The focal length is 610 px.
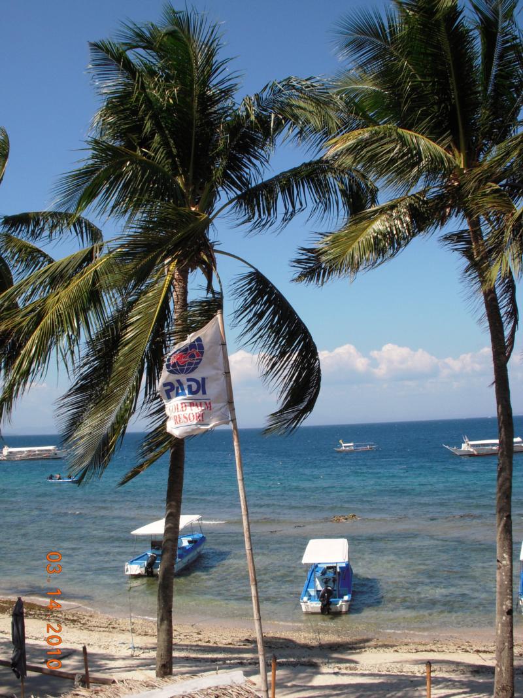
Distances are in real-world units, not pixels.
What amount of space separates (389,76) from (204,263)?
10.8 feet

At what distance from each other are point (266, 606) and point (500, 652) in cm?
1288

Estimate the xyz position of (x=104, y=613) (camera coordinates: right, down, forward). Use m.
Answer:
(-4.79, 8.06, 18.64)

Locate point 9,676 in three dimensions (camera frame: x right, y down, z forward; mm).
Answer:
(-4046, 5248, 9828)

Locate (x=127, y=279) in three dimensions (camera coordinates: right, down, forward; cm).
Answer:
(-133, -69, 606)

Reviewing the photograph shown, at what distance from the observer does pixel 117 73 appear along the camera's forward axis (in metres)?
7.88

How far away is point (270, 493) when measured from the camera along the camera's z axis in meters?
51.8

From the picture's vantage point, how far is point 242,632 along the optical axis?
53.8 ft

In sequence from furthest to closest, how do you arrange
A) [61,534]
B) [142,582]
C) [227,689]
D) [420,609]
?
[61,534]
[142,582]
[420,609]
[227,689]

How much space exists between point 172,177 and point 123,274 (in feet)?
5.52

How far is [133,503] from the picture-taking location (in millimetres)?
46781

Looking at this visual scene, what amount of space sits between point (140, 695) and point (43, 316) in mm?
3839

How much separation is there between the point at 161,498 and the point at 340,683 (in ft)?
137

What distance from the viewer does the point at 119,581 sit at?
74.8 feet

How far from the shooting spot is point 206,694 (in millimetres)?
4781

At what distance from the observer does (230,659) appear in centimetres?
1242

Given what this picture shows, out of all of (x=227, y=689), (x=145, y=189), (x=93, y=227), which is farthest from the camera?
(x=93, y=227)

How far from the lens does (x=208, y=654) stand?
12984mm

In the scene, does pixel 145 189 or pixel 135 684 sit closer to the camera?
pixel 135 684

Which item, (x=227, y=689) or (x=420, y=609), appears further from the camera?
(x=420, y=609)

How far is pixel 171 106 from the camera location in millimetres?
7773

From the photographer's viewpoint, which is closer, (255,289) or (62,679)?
(255,289)

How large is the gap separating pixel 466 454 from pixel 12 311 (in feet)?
257
